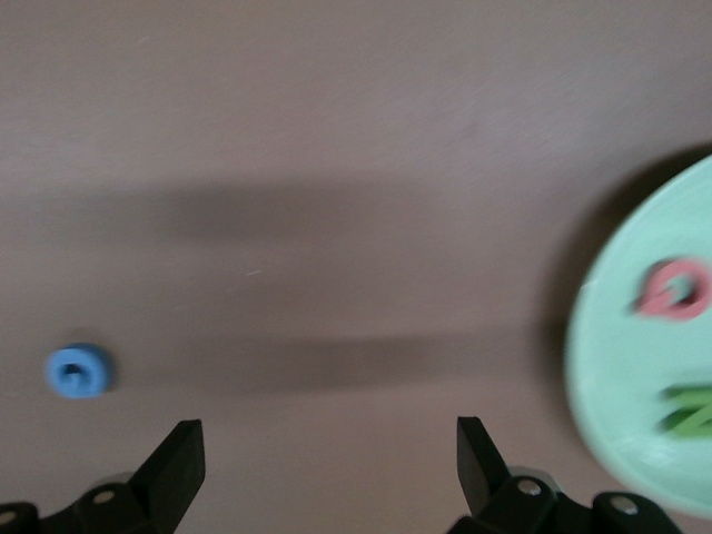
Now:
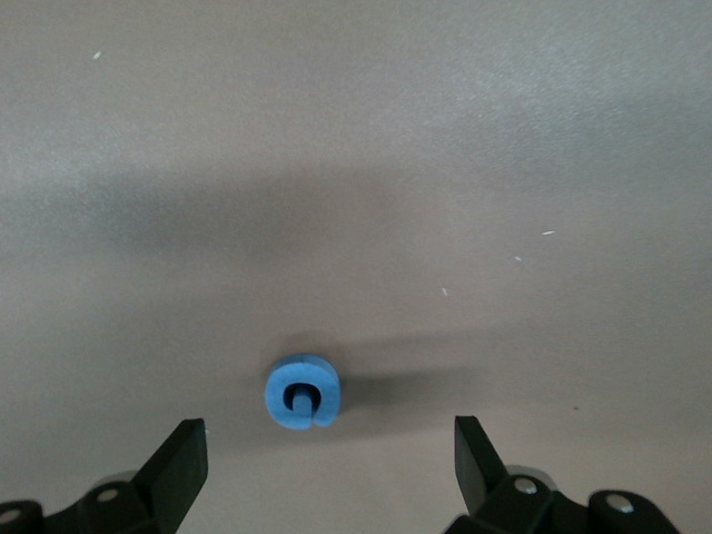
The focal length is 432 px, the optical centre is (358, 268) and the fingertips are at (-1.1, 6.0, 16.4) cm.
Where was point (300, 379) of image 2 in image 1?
[73, 360]
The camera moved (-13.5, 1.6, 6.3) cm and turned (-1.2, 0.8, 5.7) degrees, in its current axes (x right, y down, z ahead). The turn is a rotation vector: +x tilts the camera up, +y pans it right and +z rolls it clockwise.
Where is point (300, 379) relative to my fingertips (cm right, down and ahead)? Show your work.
In image 1: (73, 360)
Lens distortion: small
Without the rotation = (73, 360) rotated by (1.2, -0.8, -5.7) degrees = (76, 380)
Shift in x = 76 - 300 = -224 px
Pixels from centre = 76 - 358 = -282 px
Depth = (focal length * move right - pixels from centre * move ahead) / shift = (432 * (-13.5) - (-282) * 6.3) / (-224) = (-5832 - (-1776.6)) / (-224) = -4055.4 / (-224) = 18.1 cm
Right of the camera = (x - centre x) * depth / focal length = (300 - 358) * 18.1 / 432 = -2.4 cm
Down from the camera = (y - centre y) * depth / focal length = (379 - 268) * 18.1 / 432 = 4.7 cm
Offset = (right, down, depth) - fingertips = (-2.4, 4.7, 18.1) - (-1.1, 6.0, 16.4) = (-1.3, -1.3, 1.7) cm
Between the fingers? no
